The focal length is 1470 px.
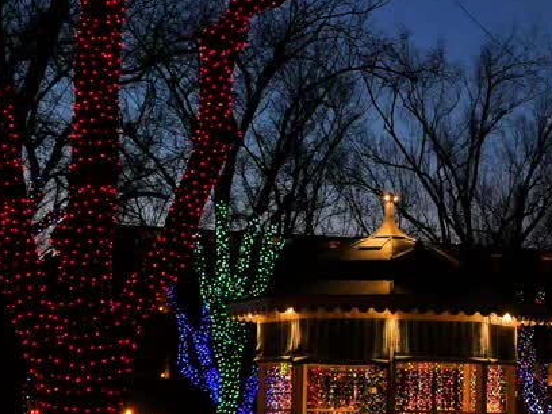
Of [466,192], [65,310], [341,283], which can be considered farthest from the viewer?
[466,192]

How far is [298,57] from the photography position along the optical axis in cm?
3312

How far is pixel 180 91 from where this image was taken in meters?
31.9

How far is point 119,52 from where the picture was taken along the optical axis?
18230 mm

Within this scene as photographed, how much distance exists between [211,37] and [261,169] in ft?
59.7

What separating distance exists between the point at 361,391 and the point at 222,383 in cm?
545

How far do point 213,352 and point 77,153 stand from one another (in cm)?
1452

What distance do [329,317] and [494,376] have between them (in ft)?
10.7

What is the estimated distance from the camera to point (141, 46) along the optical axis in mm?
29098

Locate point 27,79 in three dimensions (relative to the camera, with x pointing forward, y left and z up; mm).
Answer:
(24075, 3912, 2033)

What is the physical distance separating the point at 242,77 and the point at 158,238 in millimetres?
13987

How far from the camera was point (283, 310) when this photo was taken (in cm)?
2623

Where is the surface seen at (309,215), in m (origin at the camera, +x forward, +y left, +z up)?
(39.16, -0.89, -0.23)

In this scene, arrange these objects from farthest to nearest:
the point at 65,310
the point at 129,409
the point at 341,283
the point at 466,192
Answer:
the point at 129,409 > the point at 466,192 > the point at 341,283 > the point at 65,310

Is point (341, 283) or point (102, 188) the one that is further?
point (341, 283)

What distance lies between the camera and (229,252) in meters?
32.6

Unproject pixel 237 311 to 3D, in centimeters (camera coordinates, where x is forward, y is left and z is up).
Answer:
(2779, 71, -196)

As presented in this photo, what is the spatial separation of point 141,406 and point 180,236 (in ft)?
150

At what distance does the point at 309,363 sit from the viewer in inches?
1019

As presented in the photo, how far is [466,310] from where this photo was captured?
83.5ft

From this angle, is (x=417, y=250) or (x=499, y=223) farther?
(x=499, y=223)

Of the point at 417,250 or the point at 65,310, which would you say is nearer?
the point at 65,310

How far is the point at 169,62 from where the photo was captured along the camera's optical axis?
29.3m
